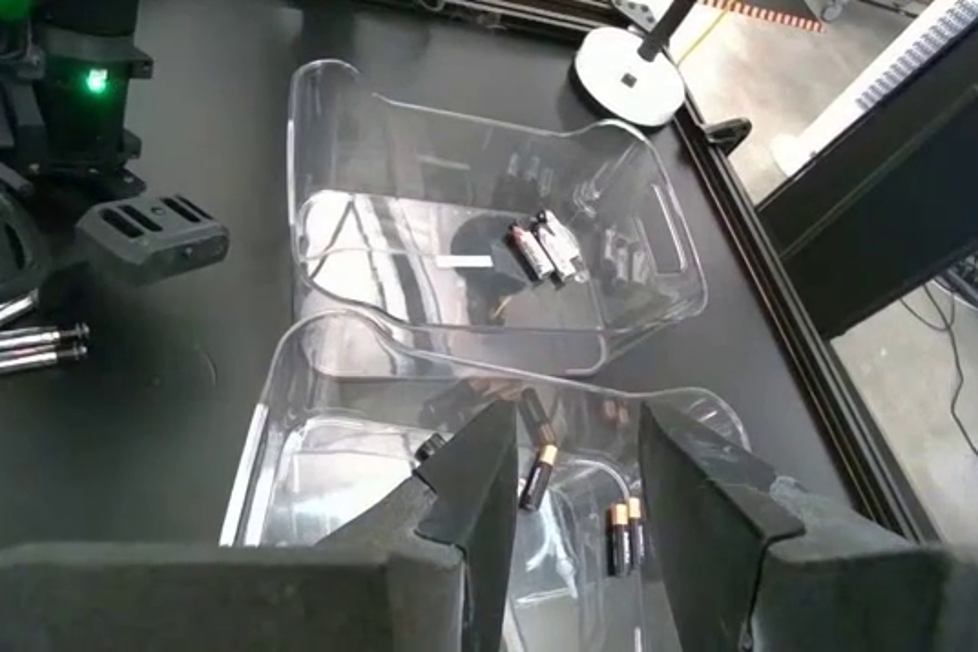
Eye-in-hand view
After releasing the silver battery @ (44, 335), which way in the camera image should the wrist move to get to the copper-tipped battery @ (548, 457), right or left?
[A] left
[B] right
[B]
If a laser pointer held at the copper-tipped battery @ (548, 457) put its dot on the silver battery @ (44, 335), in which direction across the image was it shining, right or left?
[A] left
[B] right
[A]
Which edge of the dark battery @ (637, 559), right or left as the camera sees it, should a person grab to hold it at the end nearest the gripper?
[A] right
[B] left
[B]
